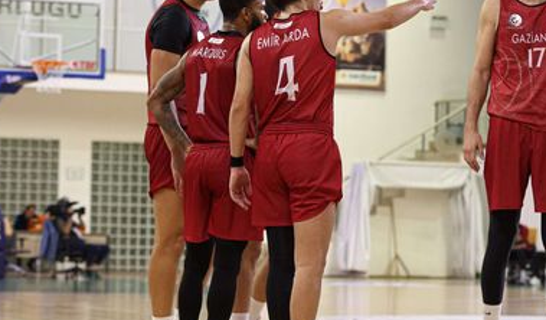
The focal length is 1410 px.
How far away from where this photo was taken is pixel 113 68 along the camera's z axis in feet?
97.0

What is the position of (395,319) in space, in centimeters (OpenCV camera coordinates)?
(111, 144, 1273)

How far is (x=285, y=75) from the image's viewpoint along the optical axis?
6225mm

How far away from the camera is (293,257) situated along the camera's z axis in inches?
248

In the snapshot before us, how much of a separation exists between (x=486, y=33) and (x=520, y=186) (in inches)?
32.4

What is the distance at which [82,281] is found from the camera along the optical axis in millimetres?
21775

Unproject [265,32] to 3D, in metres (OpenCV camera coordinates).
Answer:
(-0.03, -0.57, 6.33)

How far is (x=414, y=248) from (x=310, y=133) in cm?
2593

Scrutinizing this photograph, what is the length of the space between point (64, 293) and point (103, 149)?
1384cm

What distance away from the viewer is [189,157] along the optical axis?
6.68m

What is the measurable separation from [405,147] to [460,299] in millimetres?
14644

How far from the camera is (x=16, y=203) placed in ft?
100

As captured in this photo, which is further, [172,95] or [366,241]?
[366,241]

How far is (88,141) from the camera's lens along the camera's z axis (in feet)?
101

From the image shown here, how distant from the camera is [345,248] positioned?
99.5ft

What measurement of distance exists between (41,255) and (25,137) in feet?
20.4

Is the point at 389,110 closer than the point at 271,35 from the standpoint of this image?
No

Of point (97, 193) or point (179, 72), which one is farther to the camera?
point (97, 193)

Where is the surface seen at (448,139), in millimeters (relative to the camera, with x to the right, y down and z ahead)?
(4039, -481, 32287)

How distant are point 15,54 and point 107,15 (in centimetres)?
772

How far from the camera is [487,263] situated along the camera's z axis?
23.9ft
